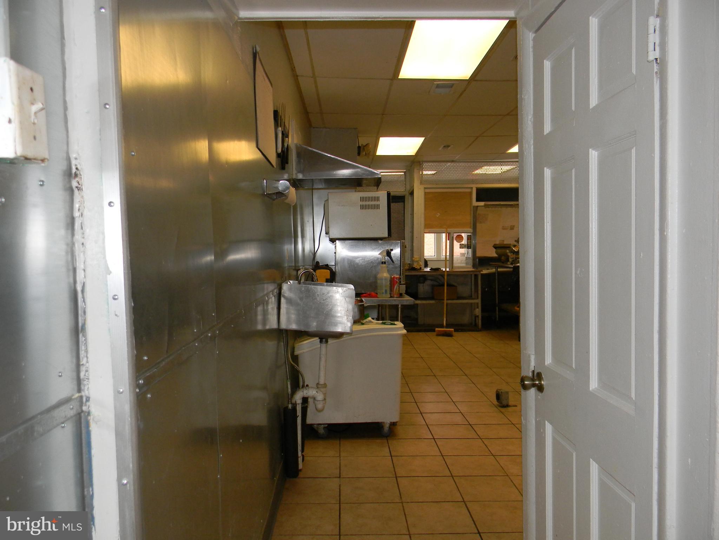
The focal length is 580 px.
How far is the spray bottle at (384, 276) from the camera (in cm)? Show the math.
Edges: (385, 249), (383, 298)
Physical size ≈ 34.3 cm
Size in the image = √((385 − 383)² + (298 − 249)²) = 49 px
Distance = focal length × physical size ÷ size in the image = 580 × 34.3 ÷ 49 = 406.0 cm
